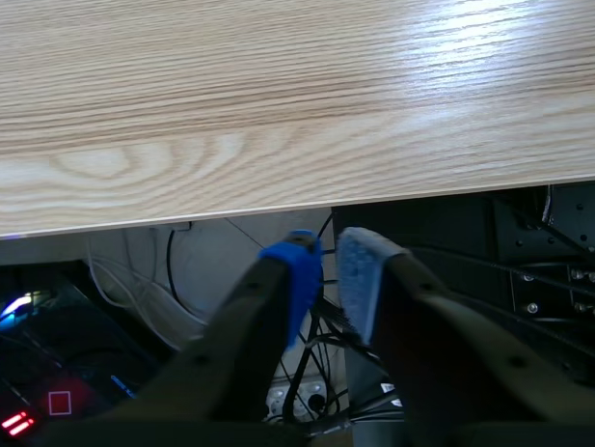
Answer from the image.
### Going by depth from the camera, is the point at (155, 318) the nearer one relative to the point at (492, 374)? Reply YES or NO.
NO

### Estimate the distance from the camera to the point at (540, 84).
6.2 inches

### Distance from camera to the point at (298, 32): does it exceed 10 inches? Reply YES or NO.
NO

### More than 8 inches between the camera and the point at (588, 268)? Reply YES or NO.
YES

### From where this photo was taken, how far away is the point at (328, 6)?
6.5 inches

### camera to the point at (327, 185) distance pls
6.4 inches

